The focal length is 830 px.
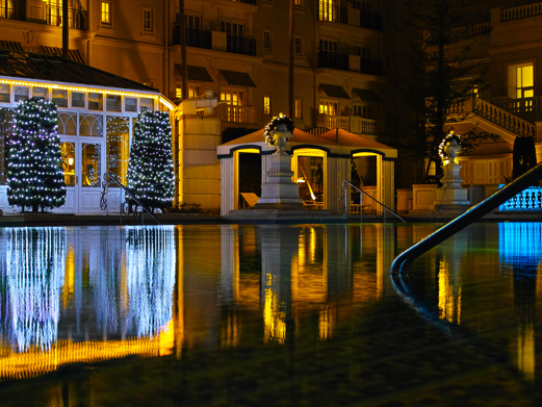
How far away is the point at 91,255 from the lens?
7.98 m

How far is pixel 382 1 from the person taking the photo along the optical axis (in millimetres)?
49868

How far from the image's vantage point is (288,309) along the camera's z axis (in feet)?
12.8

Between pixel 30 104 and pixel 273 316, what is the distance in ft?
76.0

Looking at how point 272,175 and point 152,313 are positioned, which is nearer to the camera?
point 152,313

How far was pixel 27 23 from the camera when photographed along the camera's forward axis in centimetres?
3532

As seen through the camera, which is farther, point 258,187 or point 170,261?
point 258,187

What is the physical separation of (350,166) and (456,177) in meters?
5.74

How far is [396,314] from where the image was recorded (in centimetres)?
367

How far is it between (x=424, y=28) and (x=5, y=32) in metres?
19.5

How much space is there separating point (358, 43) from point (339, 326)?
47.3 metres

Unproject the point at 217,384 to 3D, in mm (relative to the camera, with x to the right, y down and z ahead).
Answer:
(-144, 490, 2232)

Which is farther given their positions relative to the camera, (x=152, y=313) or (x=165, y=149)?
(x=165, y=149)

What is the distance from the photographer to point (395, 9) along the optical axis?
50.6m

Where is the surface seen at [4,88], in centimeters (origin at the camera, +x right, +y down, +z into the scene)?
(-922, -396, 2835)

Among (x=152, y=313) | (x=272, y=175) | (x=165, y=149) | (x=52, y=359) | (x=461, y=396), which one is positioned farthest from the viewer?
(x=165, y=149)

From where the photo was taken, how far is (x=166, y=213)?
28.0 meters

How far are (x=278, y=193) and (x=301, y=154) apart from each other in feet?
24.4

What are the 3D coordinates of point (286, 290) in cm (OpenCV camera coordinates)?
(9, 51, 479)

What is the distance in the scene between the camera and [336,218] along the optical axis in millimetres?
24142

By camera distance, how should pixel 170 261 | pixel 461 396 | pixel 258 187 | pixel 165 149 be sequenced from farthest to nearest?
pixel 258 187
pixel 165 149
pixel 170 261
pixel 461 396

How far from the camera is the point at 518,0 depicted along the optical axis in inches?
1710

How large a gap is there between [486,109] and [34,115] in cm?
2092
